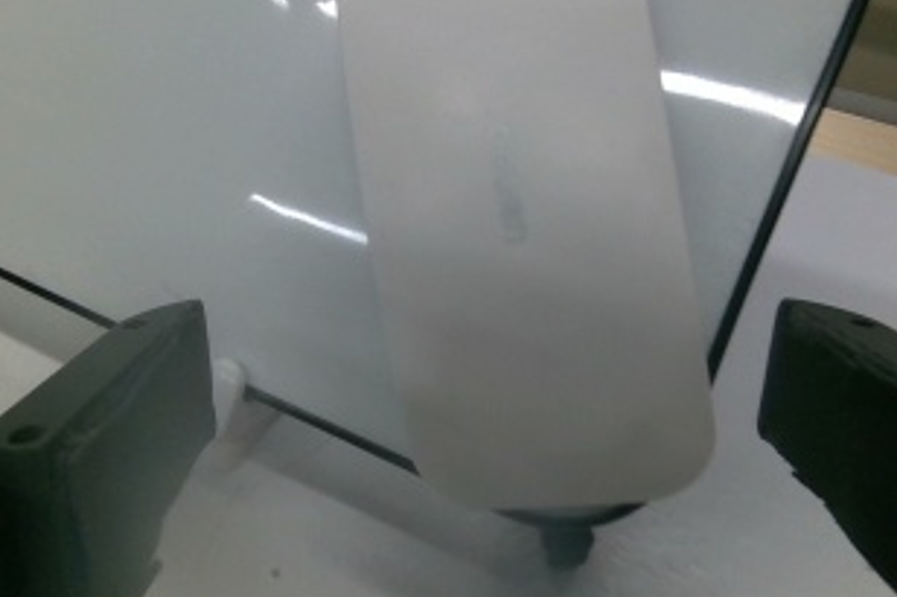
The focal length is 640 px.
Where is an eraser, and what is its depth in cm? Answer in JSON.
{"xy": [528, 228], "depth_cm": 12.7}
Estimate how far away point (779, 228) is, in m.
0.274
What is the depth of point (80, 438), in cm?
6.3
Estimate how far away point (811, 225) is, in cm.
27.6
